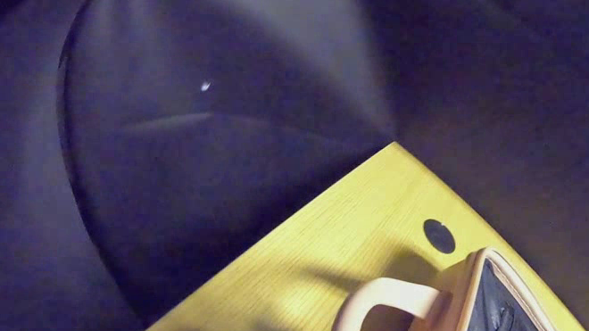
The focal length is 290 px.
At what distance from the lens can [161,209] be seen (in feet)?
1.243

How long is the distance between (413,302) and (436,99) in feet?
1.008

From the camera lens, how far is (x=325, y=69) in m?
0.358

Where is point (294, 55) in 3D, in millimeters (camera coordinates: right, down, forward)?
(-6, -159, 339)

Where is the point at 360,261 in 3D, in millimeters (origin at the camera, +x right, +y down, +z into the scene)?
(63, 105, 255)

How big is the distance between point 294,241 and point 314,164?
23.0 centimetres

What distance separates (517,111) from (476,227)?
22.3 centimetres

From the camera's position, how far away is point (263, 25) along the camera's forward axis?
0.302 meters

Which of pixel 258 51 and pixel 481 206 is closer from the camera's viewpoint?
pixel 258 51

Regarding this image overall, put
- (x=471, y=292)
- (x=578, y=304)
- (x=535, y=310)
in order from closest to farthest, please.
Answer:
(x=471, y=292)
(x=535, y=310)
(x=578, y=304)

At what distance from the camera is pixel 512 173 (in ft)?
1.028

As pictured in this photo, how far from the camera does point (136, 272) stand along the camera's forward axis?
376mm

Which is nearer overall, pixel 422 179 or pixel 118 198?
pixel 118 198

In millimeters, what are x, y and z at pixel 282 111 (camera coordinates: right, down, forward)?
(-18, -86, 396)

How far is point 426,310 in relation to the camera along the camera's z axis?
149 millimetres

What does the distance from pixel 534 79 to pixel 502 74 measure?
0.039m

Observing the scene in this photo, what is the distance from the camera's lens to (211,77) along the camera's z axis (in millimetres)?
333

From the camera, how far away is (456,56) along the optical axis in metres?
0.284

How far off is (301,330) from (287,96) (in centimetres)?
31.7

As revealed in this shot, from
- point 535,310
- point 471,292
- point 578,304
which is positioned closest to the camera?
point 471,292

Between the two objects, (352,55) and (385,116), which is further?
(385,116)

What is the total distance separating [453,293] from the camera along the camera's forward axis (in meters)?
0.160

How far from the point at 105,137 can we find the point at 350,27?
0.332 m
